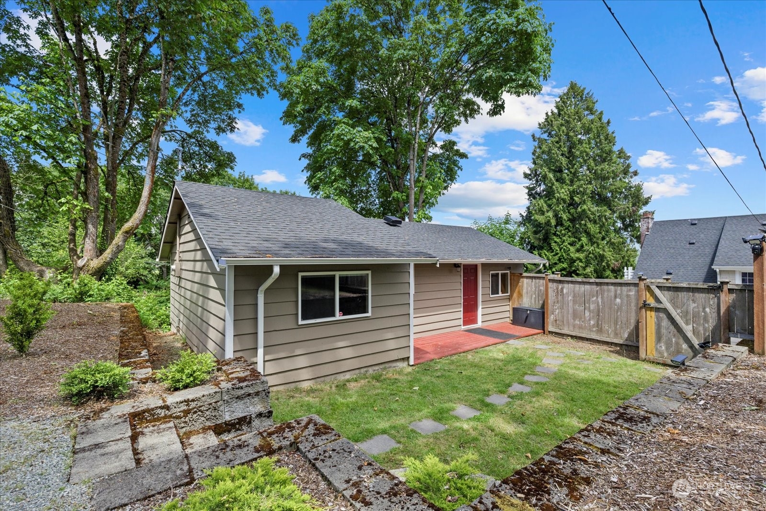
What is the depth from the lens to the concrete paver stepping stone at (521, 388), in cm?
543.8
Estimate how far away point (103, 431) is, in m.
2.309
